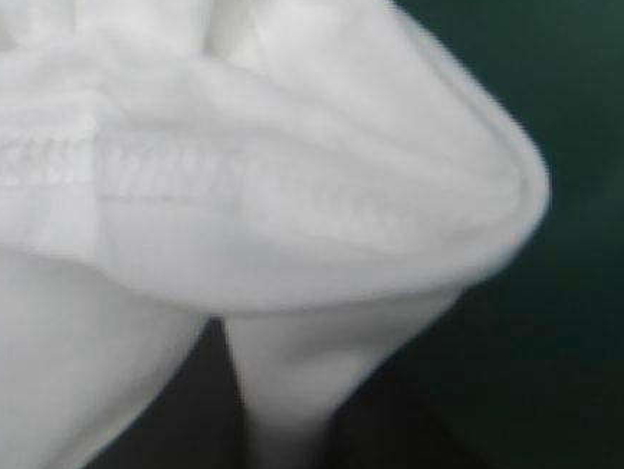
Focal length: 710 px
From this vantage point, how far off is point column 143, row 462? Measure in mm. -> 75 mm
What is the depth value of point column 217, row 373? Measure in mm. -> 94 mm
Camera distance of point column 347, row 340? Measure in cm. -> 9 cm
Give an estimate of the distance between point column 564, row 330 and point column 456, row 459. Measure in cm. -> 3 cm
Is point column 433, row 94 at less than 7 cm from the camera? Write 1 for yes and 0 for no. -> 0
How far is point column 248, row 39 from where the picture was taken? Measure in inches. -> 4 in
